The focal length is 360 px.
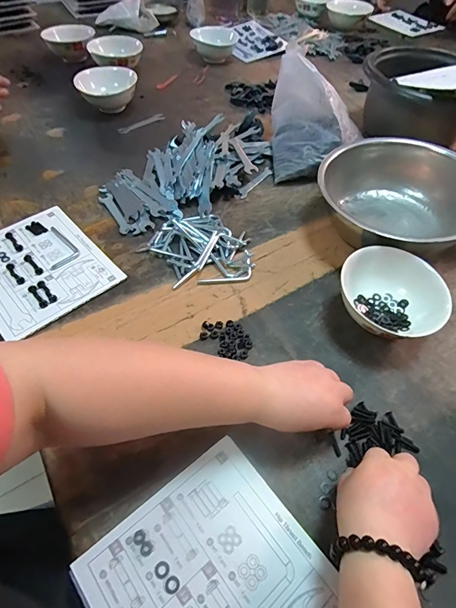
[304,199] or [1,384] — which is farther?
[304,199]

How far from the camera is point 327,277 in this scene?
0.532 meters

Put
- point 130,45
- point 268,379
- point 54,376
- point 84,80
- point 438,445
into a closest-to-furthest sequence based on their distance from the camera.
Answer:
point 54,376, point 268,379, point 438,445, point 84,80, point 130,45

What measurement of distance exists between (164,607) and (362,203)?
618 mm

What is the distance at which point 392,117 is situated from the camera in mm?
697

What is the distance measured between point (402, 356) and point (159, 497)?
0.330 metres

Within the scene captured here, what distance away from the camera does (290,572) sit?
304 mm

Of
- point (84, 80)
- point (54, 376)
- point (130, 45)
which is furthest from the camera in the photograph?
point (130, 45)

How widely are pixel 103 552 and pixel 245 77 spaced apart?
3.638 feet

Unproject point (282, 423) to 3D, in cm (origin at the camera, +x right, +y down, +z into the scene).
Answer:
(4.9, 10.6, 31.9)

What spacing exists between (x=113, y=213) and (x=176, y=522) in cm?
46.7

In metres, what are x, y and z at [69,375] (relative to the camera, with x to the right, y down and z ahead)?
(-0.109, 0.049, 0.246)

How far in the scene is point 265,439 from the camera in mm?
384

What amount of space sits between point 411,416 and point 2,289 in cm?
55.6

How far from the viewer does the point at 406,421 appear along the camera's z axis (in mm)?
406

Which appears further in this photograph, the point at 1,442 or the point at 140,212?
the point at 140,212

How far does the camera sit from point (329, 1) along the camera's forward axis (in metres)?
1.200

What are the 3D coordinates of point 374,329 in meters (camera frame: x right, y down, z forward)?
(0.172, 0.030, 0.423)

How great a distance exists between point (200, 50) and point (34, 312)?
913 millimetres

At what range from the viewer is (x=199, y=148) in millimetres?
649

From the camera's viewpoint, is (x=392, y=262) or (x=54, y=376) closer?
(x=54, y=376)

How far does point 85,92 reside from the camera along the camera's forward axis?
78.2 cm

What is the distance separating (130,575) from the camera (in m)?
0.298
